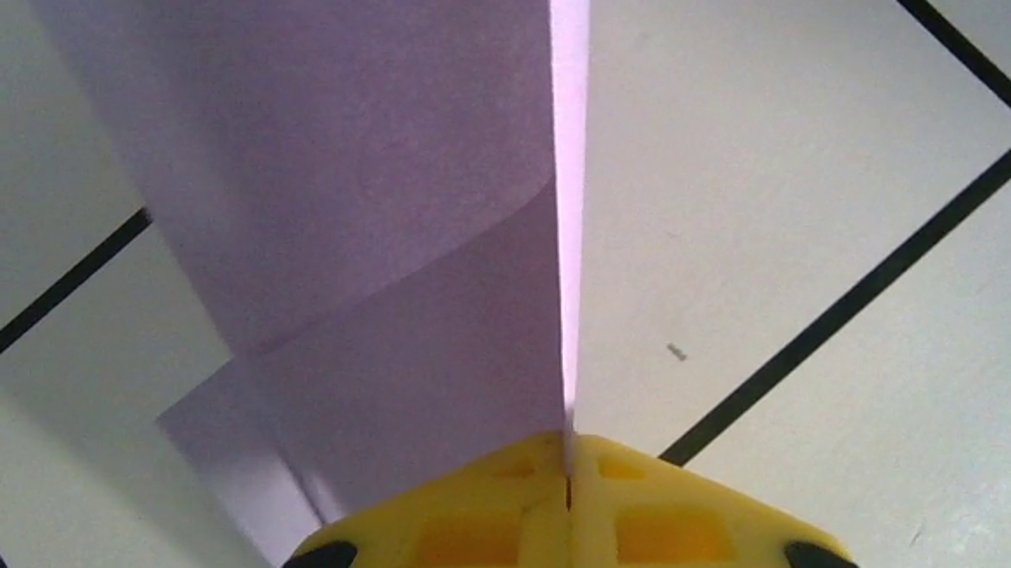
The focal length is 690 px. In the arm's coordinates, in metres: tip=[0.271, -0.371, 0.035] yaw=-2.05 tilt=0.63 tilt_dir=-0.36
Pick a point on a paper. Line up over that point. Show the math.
Paper: at (314, 7)
Spot straight below the gripper: (573, 439)
Error right in the picture: about -0.050 m
Error up in the picture: about 0.080 m
Picture right, in the arm's axes = (cos(yaw), sin(yaw)) = (cos(-2.05), sin(-2.05)) = (-0.461, -0.887)
Picture up, in the arm's axes = (-sin(yaw), cos(yaw)) = (0.887, -0.461)
Move = error right * picture right + error up * picture up = -0.050 * (-0.461, -0.887) + 0.080 * (0.887, -0.461) = (0.094, 0.007) m
New position = tip + move = (0.271, -0.371) + (0.094, 0.007) = (0.365, -0.364) m
Length of the move = sqrt(0.094^2 + 0.007^2) = 0.094 m
Already lined up (within 0.02 m)? 0.094 >= 0.02, so no
